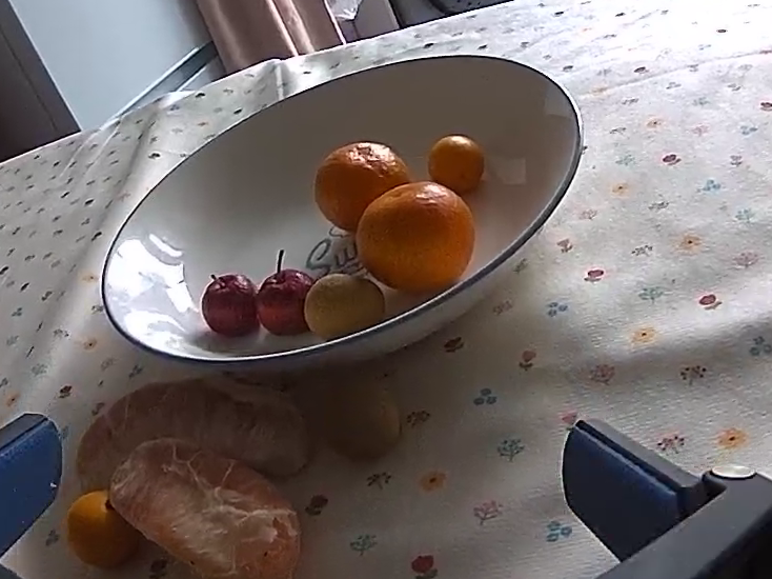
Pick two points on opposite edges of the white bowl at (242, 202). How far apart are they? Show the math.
Physical span ≈ 19.2 cm
Opposite edges: (110, 319), (579, 125)
Span in the image = √((579 − 110)² + (319 − 125)²) = 508 px
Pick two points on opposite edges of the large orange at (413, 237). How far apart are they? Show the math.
Physical span ≈ 4.2 cm
Opposite edges: (357, 237), (474, 237)
Span in the image = 474 − 357 = 117 px
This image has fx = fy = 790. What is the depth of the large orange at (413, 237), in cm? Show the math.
Distance = focal length × physical span ÷ span in the image = 790 × 4.2 ÷ 117 = 28.4 cm
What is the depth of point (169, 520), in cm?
21.5
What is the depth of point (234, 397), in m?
0.263
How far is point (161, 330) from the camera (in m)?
0.295
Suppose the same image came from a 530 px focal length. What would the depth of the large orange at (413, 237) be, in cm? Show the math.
Distance = focal length × physical span ÷ span in the image = 530 × 4.2 ÷ 117 = 19.0 cm
